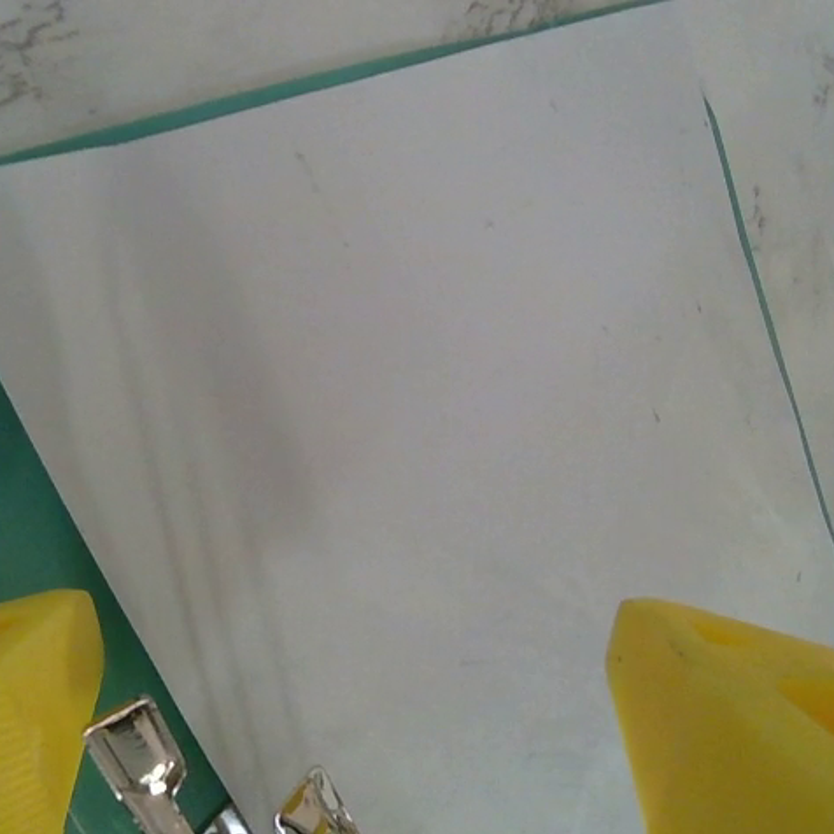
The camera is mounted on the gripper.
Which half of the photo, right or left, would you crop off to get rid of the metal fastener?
left
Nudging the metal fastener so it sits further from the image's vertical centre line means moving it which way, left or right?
left
